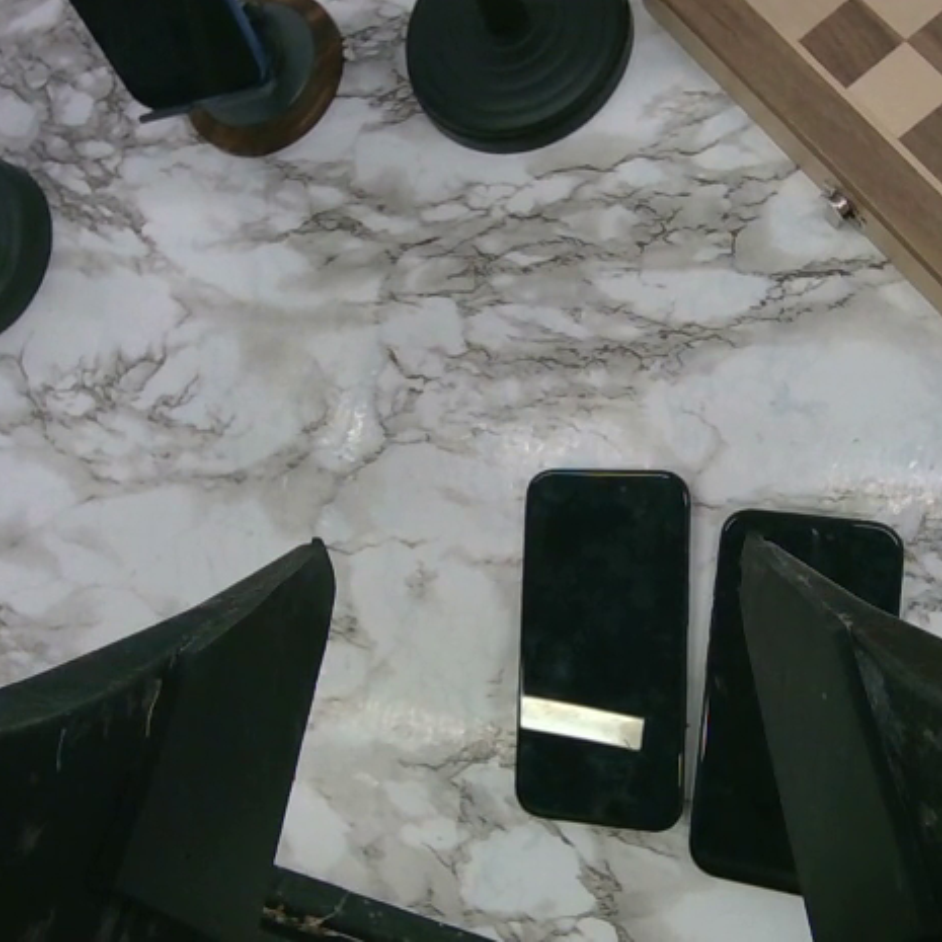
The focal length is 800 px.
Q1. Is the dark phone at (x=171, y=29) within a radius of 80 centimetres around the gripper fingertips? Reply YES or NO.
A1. YES

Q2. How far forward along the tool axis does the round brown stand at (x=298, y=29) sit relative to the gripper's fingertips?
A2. 35.6 centimetres

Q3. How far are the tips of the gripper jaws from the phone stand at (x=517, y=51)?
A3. 30.6 centimetres

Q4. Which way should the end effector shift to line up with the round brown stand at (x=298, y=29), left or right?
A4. left

